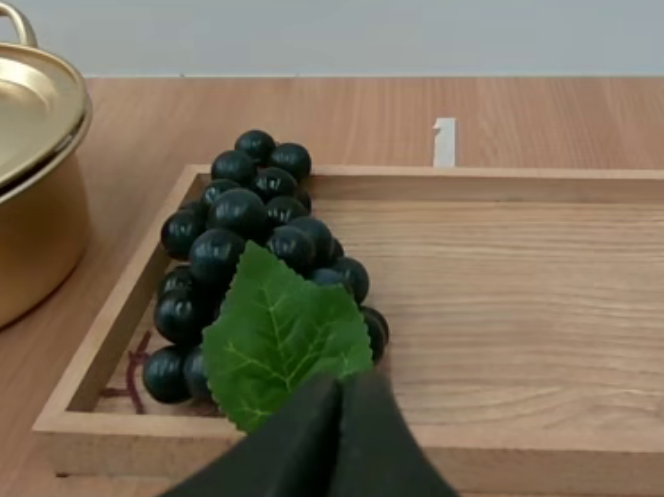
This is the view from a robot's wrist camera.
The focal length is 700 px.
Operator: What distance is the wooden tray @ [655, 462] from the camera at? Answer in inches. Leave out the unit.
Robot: 8.2
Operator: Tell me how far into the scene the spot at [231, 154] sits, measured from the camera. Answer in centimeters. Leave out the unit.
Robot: 32.0
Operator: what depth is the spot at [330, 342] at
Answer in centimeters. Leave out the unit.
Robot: 22.9
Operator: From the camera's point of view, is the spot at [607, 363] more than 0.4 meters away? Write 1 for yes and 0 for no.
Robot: 0
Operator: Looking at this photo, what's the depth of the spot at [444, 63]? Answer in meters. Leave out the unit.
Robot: 0.464
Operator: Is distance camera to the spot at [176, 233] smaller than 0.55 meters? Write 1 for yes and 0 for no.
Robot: 1
